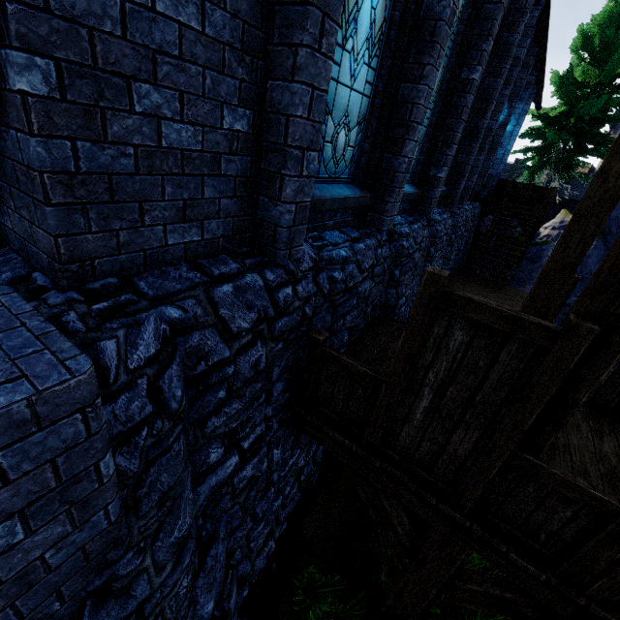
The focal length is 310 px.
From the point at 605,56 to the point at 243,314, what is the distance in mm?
24507

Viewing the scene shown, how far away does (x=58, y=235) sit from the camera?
197cm

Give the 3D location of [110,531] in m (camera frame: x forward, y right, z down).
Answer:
(1.83, -1.17, 1.30)

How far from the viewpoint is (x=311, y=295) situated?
395cm

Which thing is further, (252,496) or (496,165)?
(496,165)

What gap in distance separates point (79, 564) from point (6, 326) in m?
1.37

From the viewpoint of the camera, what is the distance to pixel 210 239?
2.98 metres

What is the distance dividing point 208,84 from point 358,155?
296 cm

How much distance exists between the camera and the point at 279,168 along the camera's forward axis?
2943mm

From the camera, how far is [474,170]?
36.9 feet

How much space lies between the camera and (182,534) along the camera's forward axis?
7.83 ft

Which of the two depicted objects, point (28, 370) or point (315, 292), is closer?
point (28, 370)

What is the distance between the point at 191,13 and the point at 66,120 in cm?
113

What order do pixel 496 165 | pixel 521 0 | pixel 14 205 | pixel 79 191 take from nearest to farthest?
pixel 79 191, pixel 14 205, pixel 521 0, pixel 496 165

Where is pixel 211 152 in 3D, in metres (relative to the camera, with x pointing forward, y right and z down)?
(2.62, -0.83, -1.33)

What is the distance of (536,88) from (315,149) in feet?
61.6

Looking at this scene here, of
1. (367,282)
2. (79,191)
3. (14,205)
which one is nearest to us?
(79,191)

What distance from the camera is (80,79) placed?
5.77ft

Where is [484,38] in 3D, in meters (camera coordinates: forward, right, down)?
(6.28, 3.54, -5.51)

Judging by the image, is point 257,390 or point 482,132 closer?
point 257,390

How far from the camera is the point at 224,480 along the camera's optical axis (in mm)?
3076

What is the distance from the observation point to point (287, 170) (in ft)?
9.53

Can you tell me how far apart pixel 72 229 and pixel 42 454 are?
140cm
